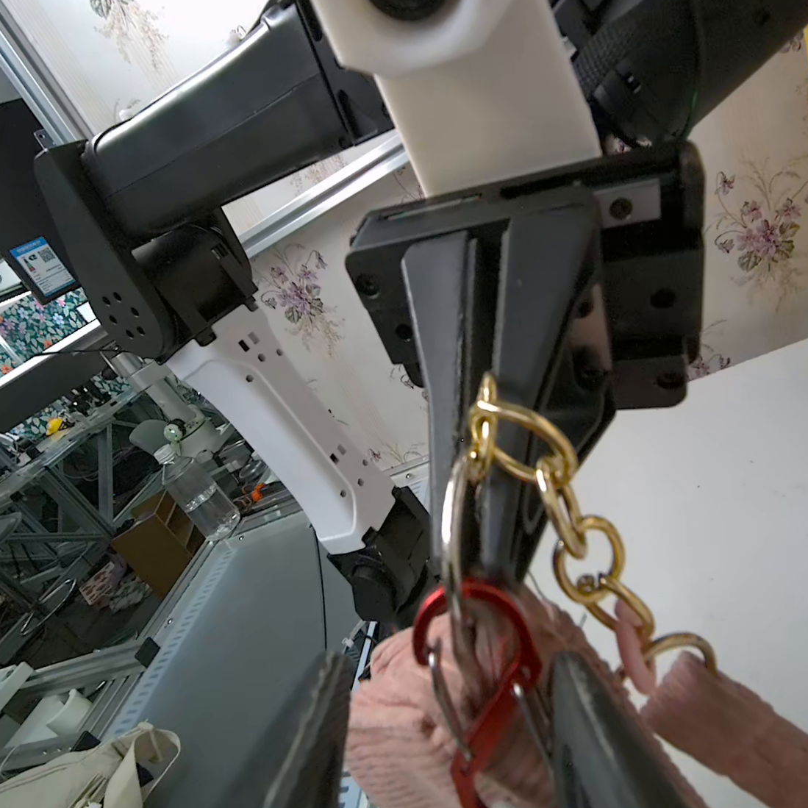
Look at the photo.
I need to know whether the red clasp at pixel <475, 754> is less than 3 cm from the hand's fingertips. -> Yes
